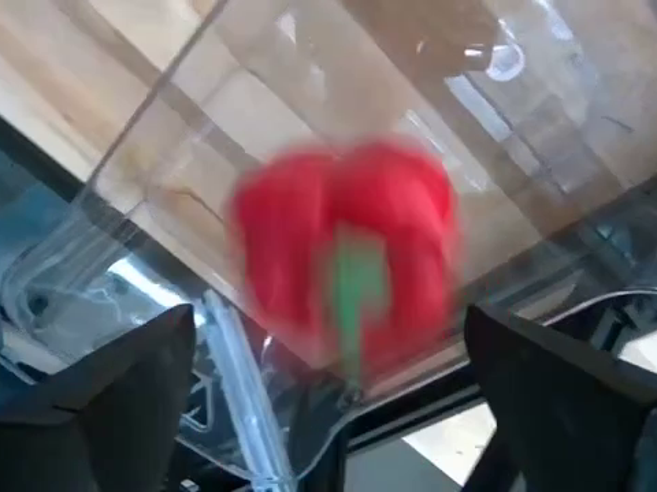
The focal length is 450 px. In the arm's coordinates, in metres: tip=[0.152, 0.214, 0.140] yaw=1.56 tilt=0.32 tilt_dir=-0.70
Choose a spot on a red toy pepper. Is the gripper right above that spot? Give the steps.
Red toy pepper: pixel (360, 202)
Going straight down, the gripper lands at: (378, 121)
Gap right in the image ≈ 0.000 m
Gap up in the image ≈ 0.013 m (measured in the arm's xy plane; from this camera angle, the point appears below the landing spot)
Image right, in the arm's axes = (cos(yaw), sin(yaw)) = (cos(1.56), sin(1.56)) = (0.011, 1.000)
Image up, in the arm's axes = (-sin(yaw), cos(yaw)) = (-1.000, 0.011)
Move = gap right · image right + gap up · image up = 0.000 · (0.011, 1.000) + 0.013 · (-1.000, 0.011) = (-0.013, 0.000) m
Target = tip + move = (0.152, 0.214) + (-0.013, 0.000) = (0.139, 0.214) m
Length of the move = √((-0.013)² + 0.000²) = 0.013 m
Lined up (within 0.02 m)? 0.013 < 0.02, so yes
